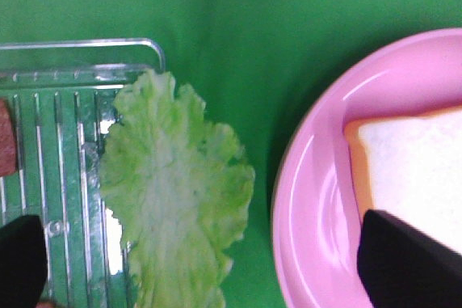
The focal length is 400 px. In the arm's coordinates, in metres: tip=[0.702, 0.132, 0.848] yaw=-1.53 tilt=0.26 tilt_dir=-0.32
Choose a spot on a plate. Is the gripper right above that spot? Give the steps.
Plate: pixel (412, 76)
Where the gripper would land: (190, 203)
Offset right in the picture ≈ 0.134 m
Offset up in the picture ≈ 0.055 m
Picture right, in the arm's axes = (cos(yaw), sin(yaw)) = (cos(-1.53), sin(-1.53)) = (0.041, -0.999)
Picture up, in the arm's axes = (-sin(yaw), cos(yaw)) = (0.999, 0.041)
Move = offset right × picture right + offset up × picture up = 0.134 × (0.041, -0.999) + 0.055 × (0.999, 0.041) = (0.060, -0.132) m
Goal = tip + move = (0.702, 0.132) + (0.060, -0.132) = (0.762, 0.000) m
Distance to move = √(0.060² + (-0.132)²) = 0.145 m
Lined up (within 0.02 m)? 0.145 ≥ 0.02, so no
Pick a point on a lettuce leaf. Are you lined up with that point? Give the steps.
Lettuce leaf: pixel (177, 175)
Where the gripper would land: (190, 203)
Offset right in the picture ≈ -0.005 m
Offset up in the picture ≈ 0.008 m
Picture right, in the arm's axes = (cos(yaw), sin(yaw)) = (cos(-1.53), sin(-1.53)) = (0.041, -0.999)
Picture up, in the arm's axes = (-sin(yaw), cos(yaw)) = (0.999, 0.041)
Move = offset right × picture right + offset up × picture up = -0.005 × (0.041, -0.999) + 0.008 × (0.999, 0.041) = (0.008, 0.005) m
Goal = tip + move = (0.702, 0.132) + (0.008, 0.005) = (0.710, 0.137) m
Distance to move = √(0.008² + 0.005²) = 0.009 m
Lined up (within 0.02 m)? 0.009 < 0.02, so yes
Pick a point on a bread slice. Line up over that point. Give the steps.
Bread slice: pixel (405, 157)
Where the gripper would land: (190, 203)
Offset right in the picture ≈ 0.122 m
Offset up in the picture ≈ 0.010 m
Picture right, in the arm's axes = (cos(yaw), sin(yaw)) = (cos(-1.53), sin(-1.53)) = (0.041, -0.999)
Picture up, in the arm's axes = (-sin(yaw), cos(yaw)) = (0.999, 0.041)
Move = offset right × picture right + offset up × picture up = 0.122 × (0.041, -0.999) + 0.010 × (0.999, 0.041) = (0.015, -0.121) m
Goal = tip + move = (0.702, 0.132) + (0.015, -0.121) = (0.717, 0.011) m
Distance to move = √(0.015² + (-0.121)²) = 0.122 m
Lined up already (within 0.02 m)? 0.122 ≥ 0.02, so no
